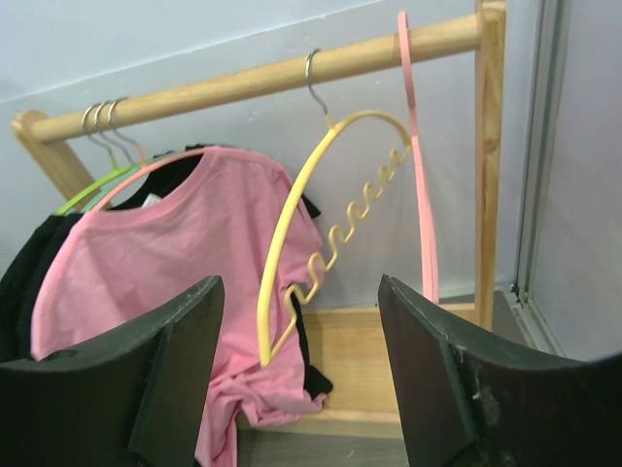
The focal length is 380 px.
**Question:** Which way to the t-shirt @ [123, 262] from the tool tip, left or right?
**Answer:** Left.

